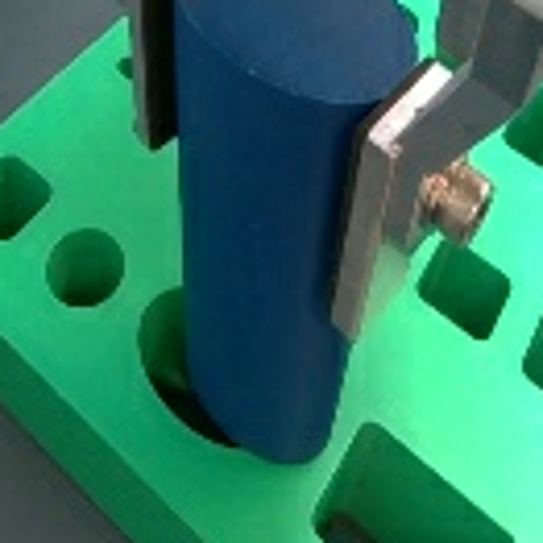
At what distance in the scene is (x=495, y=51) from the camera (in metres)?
0.096

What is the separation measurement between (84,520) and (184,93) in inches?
5.62

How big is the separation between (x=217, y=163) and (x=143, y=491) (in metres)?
0.093

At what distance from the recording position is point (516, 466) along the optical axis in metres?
0.200

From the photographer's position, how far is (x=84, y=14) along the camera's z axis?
0.369 m

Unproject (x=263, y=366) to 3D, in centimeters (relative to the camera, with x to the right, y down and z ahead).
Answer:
(-0.2, 1.7, 15.5)

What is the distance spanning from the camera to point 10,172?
244mm

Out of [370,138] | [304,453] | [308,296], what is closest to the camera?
[370,138]

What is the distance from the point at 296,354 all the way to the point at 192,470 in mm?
53

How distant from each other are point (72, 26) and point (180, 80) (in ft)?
0.859

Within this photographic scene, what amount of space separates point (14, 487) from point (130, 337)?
0.223 ft

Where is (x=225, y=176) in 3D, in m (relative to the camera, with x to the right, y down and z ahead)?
(-0.009, -0.014, 0.128)

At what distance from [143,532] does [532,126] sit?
0.218m

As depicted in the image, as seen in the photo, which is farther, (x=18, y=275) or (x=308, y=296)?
(x=18, y=275)

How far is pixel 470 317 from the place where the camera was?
0.840ft

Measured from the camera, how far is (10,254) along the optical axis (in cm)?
21.8

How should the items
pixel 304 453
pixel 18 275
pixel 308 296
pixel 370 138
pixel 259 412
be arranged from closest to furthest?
pixel 370 138 < pixel 308 296 < pixel 259 412 < pixel 304 453 < pixel 18 275

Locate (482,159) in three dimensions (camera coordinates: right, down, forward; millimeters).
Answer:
(83, -33, 267)

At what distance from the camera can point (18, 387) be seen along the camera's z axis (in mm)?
217

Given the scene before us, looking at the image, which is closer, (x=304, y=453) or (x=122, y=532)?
(x=304, y=453)

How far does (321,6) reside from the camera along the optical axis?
127 mm

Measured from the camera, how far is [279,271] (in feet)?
0.449

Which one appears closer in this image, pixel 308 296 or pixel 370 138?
pixel 370 138
